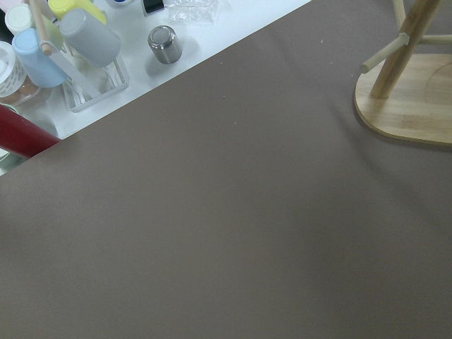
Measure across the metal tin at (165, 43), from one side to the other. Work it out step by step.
Real size ≈ 5.3 cm
Edges: (152, 50), (177, 38)
Size in pixels = √((177 - 152)² + (50 - 38)²) = 28 px
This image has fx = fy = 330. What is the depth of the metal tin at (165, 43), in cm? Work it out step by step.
Depth = focal length × real size / size in pixels = 330 × 5.3 / 28 = 62.5 cm
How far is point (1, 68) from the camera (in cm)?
61.2
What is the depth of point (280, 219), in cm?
44.8
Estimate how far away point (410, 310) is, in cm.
39.1
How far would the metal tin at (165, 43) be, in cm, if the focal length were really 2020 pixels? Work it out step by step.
Depth = focal length × real size / size in pixels = 2020 × 5.3 / 28 = 382.4 cm
